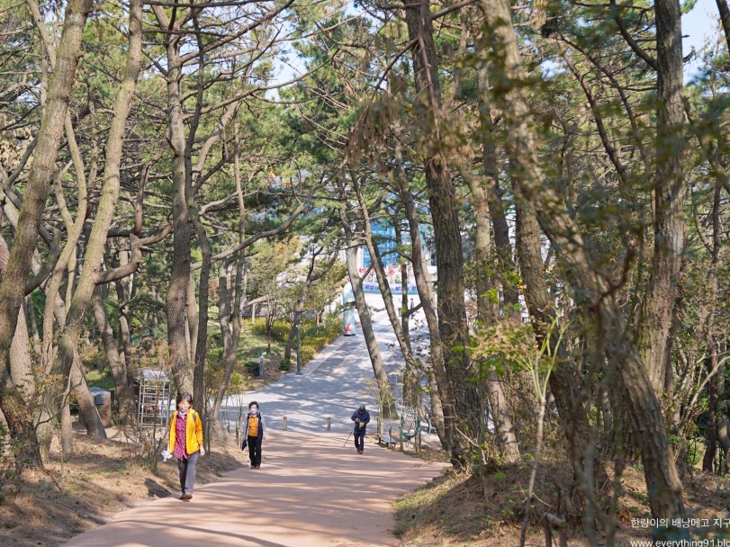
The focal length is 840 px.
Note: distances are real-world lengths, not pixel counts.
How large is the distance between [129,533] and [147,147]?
14.9 meters

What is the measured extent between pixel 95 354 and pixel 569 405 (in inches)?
544

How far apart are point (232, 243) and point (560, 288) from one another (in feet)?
86.6

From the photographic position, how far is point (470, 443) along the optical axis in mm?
8915

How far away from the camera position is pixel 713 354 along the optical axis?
1243 cm

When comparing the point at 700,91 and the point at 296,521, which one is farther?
the point at 700,91

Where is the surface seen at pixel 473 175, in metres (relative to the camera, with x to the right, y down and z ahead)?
(0.89, -0.80, 6.91)

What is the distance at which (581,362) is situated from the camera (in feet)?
19.3

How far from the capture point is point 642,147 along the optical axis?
15.8ft

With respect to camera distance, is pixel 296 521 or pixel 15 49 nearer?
pixel 296 521

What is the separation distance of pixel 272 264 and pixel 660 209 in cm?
4174

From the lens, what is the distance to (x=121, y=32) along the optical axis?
15911 mm

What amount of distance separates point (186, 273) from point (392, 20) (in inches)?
256

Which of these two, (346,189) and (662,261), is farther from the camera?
(346,189)

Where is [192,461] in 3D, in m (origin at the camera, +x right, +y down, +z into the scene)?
(-2.28, 2.49, 10.93)

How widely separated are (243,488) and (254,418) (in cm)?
405

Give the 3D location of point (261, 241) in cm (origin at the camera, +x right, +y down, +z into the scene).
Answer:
(-531, -164, 4273)

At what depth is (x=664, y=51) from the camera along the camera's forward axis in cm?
855

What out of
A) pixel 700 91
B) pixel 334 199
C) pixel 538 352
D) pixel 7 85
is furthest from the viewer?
pixel 334 199

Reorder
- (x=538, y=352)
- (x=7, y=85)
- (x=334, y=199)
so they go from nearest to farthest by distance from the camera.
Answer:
(x=538, y=352)
(x=7, y=85)
(x=334, y=199)

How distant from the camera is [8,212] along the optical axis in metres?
15.1

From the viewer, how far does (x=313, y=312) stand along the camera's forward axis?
60957mm

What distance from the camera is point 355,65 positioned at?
1728 centimetres
